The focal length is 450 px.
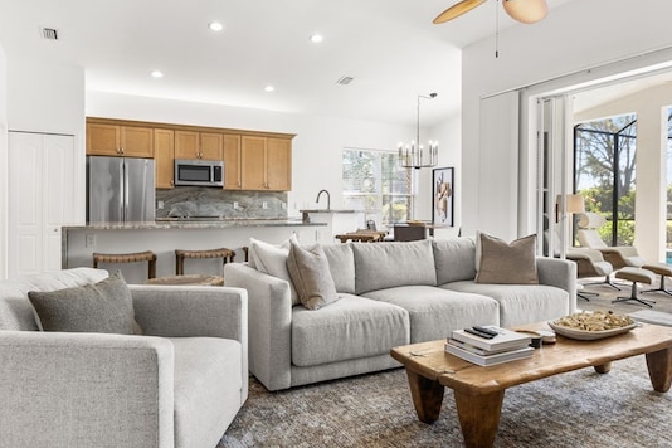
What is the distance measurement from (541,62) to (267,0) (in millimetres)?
2772

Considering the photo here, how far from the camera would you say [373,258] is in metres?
3.41

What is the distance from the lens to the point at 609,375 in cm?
281

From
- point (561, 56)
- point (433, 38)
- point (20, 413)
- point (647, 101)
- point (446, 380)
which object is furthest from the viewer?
point (647, 101)

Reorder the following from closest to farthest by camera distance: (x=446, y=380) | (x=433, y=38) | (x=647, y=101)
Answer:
(x=446, y=380)
(x=433, y=38)
(x=647, y=101)

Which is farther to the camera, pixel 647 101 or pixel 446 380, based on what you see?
pixel 647 101

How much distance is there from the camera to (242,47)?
5.37 meters

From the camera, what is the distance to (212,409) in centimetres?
172

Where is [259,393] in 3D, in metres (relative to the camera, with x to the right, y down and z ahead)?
(-0.42, 0.94, 2.52)

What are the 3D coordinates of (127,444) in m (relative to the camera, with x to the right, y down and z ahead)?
(-0.62, 0.66, 1.35)

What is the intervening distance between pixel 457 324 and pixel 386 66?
4.16 metres

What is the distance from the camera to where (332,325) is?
2.58 m

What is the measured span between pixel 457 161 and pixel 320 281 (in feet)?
20.6

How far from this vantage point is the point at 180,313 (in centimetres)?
214

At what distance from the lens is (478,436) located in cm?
186

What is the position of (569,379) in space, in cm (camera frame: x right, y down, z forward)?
(140, 93, 274)

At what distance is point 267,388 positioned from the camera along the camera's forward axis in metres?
2.55

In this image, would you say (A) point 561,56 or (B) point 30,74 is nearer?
(A) point 561,56

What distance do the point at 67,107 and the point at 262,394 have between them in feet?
16.7

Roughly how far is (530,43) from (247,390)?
4263 mm

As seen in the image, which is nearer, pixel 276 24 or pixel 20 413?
pixel 20 413

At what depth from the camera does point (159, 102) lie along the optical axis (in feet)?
22.7

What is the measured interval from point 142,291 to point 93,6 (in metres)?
3.55
